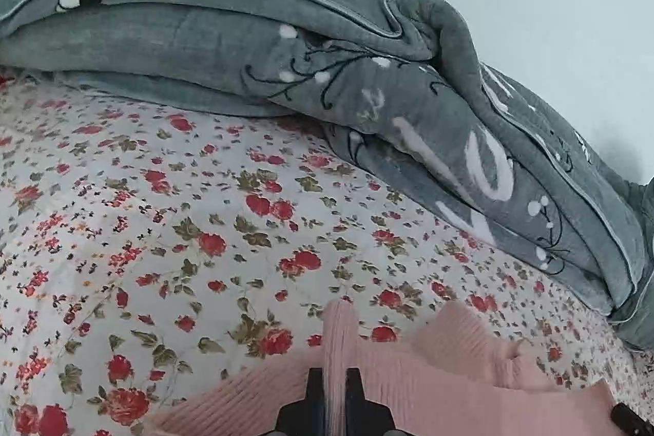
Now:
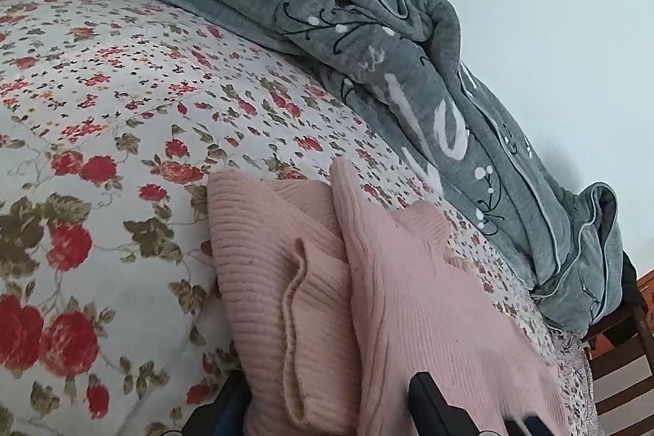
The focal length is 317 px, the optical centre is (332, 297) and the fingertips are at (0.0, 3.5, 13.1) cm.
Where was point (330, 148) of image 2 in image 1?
[334, 253]
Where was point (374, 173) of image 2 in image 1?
[398, 264]
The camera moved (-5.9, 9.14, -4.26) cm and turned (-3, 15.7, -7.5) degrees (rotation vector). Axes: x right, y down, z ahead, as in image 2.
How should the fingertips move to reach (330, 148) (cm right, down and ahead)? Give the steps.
Match in image 1: (334, 253)
Lens distortion: too large to triangulate
Depth ≈ 27.9 cm
Right of the camera ≈ -0.1 cm
Down from the camera ≈ -14.2 cm
Offset = (right, down, depth) − fingertips = (-0.1, -14.2, 27.9) − (0.0, 3.5, 13.1) = (-0.1, -17.7, 14.8) cm
Would the fingertips close on that exact spot? no
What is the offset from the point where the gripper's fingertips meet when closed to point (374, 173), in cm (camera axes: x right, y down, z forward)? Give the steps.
Match in image 1: (398, 264)
Lens distortion: too large to triangulate
Depth ≈ 31.9 cm
Right of the camera ≈ 4.6 cm
Down from the camera ≈ -13.3 cm
Offset = (right, down, depth) − fingertips = (4.6, -13.3, 31.9) − (0.0, 3.5, 13.1) = (4.6, -16.8, 18.8) cm
Would the fingertips close on that exact spot? no
